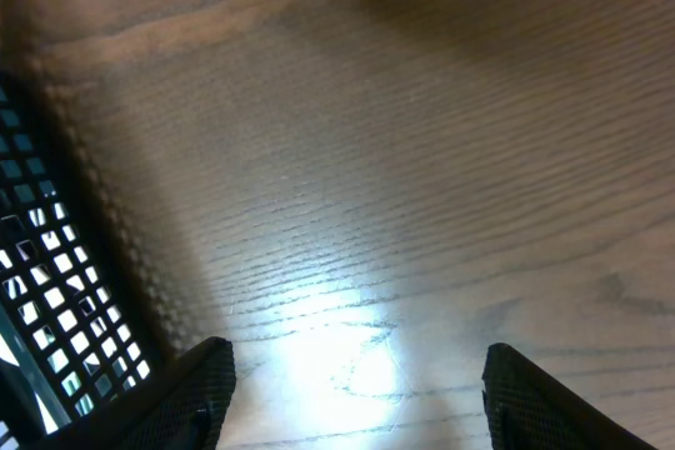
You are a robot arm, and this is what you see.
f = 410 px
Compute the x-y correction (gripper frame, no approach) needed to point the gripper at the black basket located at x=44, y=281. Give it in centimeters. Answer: To center the black basket located at x=44, y=281 on the tool axis, the gripper moves 14.2 cm to the left and 2.9 cm down.
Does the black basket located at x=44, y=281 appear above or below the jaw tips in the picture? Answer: In the picture, the black basket located at x=44, y=281 is above the jaw tips.
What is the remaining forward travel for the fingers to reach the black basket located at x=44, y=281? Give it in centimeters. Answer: The along-axis distance from the fingertips to the black basket located at x=44, y=281 works out to 8.1 cm.
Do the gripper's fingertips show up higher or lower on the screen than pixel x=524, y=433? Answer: The gripper's fingertips are higher in the camera image.
